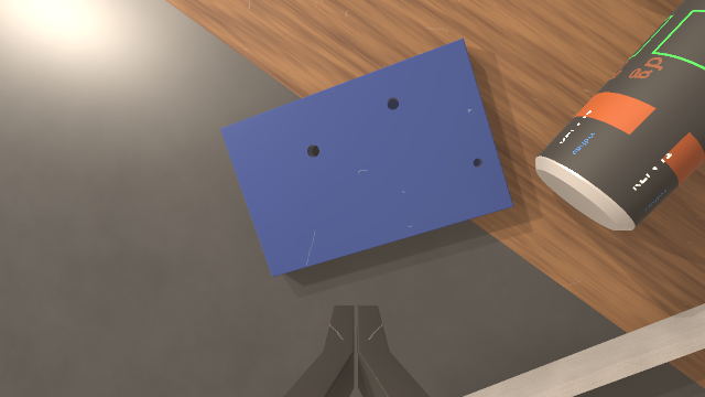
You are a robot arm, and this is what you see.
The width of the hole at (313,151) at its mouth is 0.7 centimeters.
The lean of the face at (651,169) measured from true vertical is 82 degrees.
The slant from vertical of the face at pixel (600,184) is 75 degrees.
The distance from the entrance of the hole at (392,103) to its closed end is 0.8 centimeters.
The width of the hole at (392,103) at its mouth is 0.6 centimeters.
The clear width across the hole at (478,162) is 0.5 centimeters.
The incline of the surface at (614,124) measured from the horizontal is 43 degrees.
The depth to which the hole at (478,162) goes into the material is 0.9 centimeters.
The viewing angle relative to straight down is 11 degrees.
